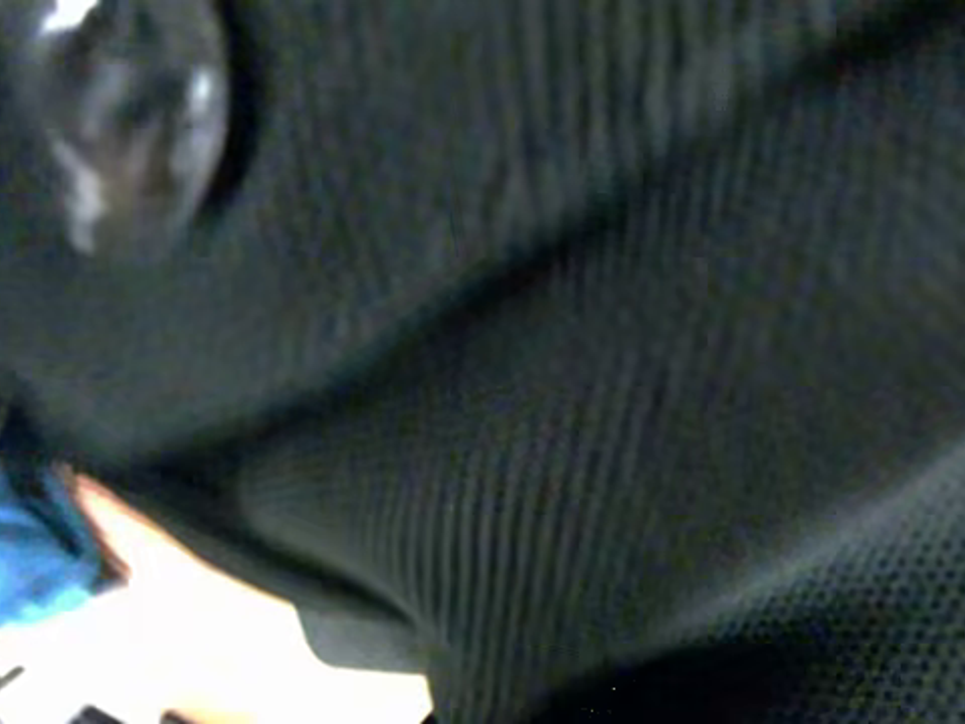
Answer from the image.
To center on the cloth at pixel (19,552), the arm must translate left.
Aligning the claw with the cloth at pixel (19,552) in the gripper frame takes 23.0 cm to the left and 11.2 cm down.
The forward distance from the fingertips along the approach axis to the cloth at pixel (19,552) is 13.7 cm.
